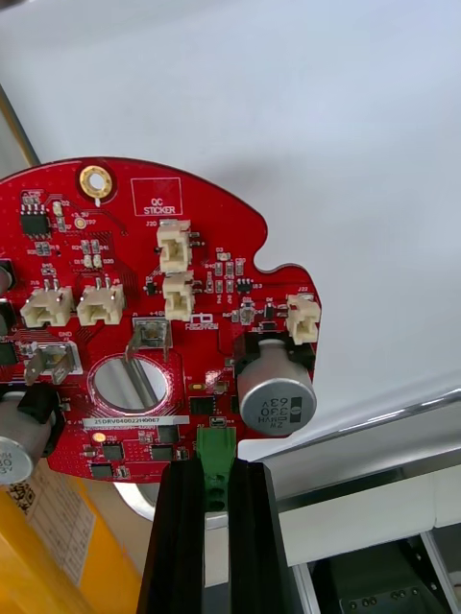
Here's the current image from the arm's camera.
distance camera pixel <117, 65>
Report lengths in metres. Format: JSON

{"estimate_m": 0.128}

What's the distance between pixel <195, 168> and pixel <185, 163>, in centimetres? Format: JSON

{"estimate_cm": 0.4}

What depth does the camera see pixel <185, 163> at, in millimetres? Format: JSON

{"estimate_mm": 143}

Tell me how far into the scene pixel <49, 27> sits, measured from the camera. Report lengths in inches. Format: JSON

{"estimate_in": 4.8}

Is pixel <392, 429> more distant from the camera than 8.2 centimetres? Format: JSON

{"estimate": true}

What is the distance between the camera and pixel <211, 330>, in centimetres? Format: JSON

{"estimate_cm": 10.1}

